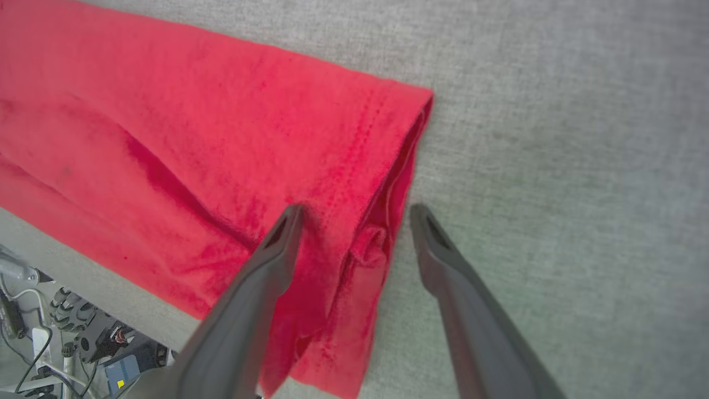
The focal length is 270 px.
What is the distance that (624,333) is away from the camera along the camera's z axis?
89 millimetres

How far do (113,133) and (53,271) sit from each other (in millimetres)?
141

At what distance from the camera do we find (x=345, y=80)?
10.1 cm

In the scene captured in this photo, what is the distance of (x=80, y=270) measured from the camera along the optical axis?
176 mm

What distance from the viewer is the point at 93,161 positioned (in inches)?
5.36

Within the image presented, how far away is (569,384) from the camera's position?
0.095 m

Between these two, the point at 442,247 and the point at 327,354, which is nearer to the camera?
the point at 442,247

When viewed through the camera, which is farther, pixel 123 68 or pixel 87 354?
pixel 87 354

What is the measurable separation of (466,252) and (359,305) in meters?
0.047

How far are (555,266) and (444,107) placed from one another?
0.226 ft

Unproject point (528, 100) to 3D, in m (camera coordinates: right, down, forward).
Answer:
(0.060, -0.033, 0.091)

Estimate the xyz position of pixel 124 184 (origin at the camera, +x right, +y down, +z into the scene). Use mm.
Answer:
(-115, -6, 133)

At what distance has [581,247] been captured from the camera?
0.090 meters

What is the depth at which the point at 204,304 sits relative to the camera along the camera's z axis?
136 mm

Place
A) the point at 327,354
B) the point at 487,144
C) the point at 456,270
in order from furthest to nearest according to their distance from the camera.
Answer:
the point at 327,354
the point at 487,144
the point at 456,270

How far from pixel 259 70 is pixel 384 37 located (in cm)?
5.2

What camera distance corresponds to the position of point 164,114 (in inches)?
5.02

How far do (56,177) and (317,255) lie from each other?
0.528ft

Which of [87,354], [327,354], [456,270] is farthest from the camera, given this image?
[87,354]

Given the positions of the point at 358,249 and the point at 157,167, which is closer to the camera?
the point at 358,249

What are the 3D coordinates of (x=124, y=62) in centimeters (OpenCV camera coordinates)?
(-11.4, -6.6, 13.0)

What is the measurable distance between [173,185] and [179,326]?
0.282ft

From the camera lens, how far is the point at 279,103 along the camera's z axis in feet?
0.362
